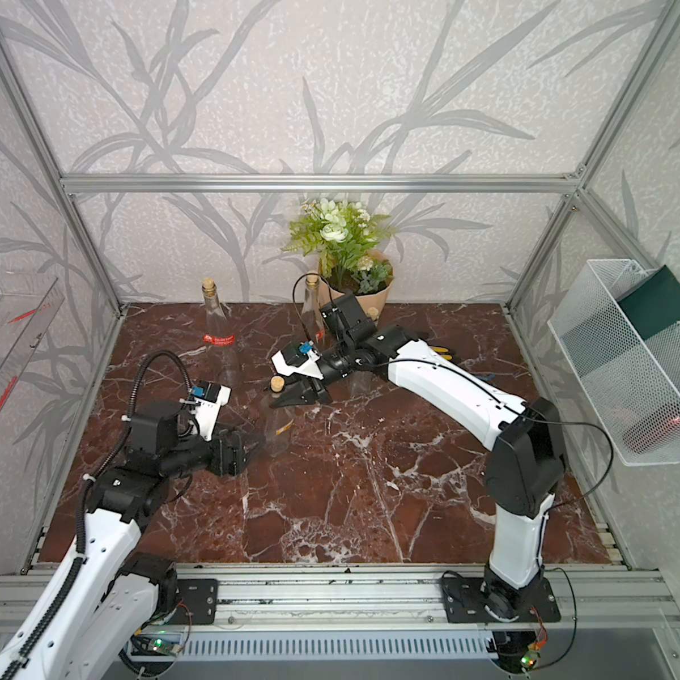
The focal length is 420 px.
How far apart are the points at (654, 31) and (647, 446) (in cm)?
73.5
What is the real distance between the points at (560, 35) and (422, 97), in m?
0.252
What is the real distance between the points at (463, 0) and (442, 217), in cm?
44.3
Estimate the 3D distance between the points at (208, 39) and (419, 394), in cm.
73.7
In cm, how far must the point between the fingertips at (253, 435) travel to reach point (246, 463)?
8.0
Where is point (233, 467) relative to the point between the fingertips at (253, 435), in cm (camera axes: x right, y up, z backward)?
-2.2, -3.1, 9.0
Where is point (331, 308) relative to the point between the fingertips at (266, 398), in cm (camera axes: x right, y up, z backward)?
11.1, 15.3, 5.2
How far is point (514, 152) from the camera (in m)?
0.935
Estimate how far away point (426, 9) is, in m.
0.734
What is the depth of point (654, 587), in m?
0.766
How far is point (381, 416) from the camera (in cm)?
99.7
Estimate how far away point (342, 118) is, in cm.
87.6
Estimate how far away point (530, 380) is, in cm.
107.4
